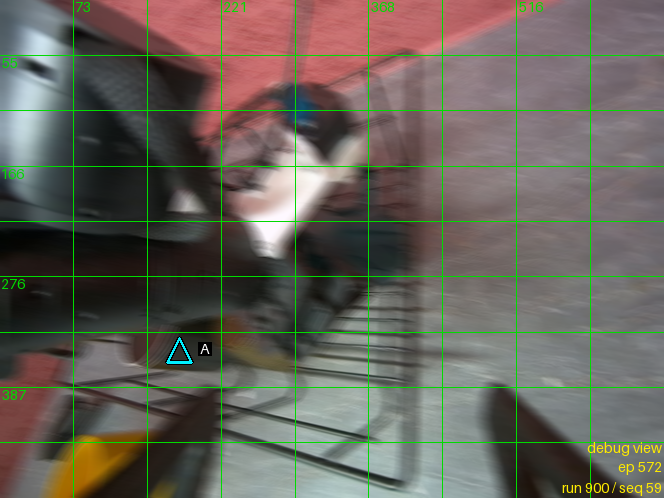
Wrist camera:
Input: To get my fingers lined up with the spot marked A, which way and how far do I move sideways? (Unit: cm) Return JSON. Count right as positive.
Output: {"right_cm": -17.2}
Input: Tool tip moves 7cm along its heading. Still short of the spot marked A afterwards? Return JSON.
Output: {"result": true}
